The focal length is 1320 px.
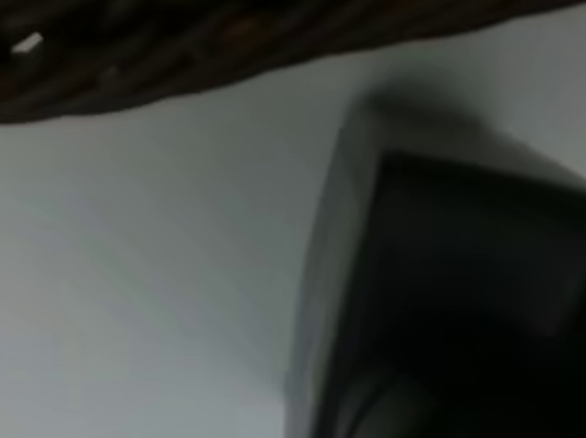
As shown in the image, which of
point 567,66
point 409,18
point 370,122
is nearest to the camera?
point 409,18

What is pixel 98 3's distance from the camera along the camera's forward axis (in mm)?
153

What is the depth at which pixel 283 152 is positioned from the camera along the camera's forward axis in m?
0.25

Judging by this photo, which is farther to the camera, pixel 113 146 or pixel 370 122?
pixel 113 146

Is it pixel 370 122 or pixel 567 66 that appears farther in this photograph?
pixel 567 66

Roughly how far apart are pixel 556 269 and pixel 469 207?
0.01 meters

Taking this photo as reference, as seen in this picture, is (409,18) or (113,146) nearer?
(409,18)

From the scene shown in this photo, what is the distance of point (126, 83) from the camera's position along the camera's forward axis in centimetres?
15.5

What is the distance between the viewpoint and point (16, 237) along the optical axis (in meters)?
0.25

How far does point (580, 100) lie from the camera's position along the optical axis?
0.809 feet

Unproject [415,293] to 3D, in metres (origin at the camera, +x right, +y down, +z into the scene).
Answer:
(0.015, 0.009, 0.164)

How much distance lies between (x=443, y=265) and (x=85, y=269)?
0.341ft

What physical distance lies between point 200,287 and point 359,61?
52mm

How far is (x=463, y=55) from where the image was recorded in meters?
0.25

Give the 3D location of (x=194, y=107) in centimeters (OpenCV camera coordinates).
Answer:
(-1.8, -2.1, 24.6)

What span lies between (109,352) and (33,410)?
0.061ft

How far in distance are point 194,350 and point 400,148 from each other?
0.308ft

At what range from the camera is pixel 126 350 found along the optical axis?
0.25 metres

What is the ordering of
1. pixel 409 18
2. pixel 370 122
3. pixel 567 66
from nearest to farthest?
pixel 409 18
pixel 370 122
pixel 567 66

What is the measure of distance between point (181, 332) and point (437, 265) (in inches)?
3.86

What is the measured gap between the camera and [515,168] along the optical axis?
0.576 feet

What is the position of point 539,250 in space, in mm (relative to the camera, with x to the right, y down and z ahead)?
(31, 4, 164)

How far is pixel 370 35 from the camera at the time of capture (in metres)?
0.16
